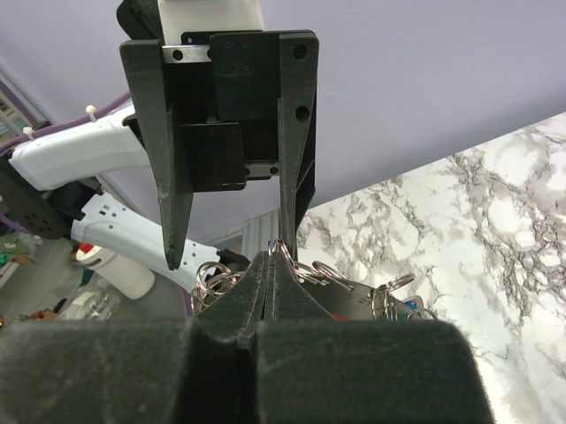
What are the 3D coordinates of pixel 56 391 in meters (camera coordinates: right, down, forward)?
(-0.020, 0.016, 0.030)

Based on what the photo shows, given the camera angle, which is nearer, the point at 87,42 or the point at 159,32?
the point at 159,32

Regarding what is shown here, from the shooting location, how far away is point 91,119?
355 millimetres

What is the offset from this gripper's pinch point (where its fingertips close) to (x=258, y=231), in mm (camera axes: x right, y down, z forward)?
(-54, 21, 642)

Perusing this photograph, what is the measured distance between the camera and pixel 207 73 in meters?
0.206

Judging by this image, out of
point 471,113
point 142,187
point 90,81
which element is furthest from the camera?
point 142,187

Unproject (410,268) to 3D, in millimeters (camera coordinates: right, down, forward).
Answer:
(197, 85, 544)

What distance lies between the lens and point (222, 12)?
19.4cm

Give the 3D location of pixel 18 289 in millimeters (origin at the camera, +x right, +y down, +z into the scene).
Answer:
(-1736, 490, 2229)

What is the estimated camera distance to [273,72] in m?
0.203

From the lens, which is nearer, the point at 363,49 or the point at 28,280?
the point at 363,49

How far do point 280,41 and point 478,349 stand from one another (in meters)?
0.421

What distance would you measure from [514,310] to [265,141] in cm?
39.7

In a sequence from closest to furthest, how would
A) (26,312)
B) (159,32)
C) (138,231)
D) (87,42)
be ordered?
1. (159,32)
2. (138,231)
3. (87,42)
4. (26,312)

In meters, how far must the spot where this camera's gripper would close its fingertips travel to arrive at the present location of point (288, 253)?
0.029

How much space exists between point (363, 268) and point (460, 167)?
278 mm

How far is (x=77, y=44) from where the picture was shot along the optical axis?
579 mm

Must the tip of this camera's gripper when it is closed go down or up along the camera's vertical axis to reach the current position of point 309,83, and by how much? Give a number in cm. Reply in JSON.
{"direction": "up", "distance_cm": 9.2}

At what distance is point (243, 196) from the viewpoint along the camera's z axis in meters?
0.798

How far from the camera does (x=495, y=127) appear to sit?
696 millimetres

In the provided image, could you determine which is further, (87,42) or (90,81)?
(90,81)

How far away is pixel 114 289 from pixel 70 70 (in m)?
0.485

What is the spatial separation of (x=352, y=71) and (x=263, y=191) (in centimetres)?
31.4

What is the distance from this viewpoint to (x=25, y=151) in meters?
0.374

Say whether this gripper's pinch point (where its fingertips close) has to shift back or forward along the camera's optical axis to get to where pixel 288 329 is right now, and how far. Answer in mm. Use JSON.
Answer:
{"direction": "back", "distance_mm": 115}

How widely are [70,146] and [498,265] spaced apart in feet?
1.823

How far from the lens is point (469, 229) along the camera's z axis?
1.794 feet
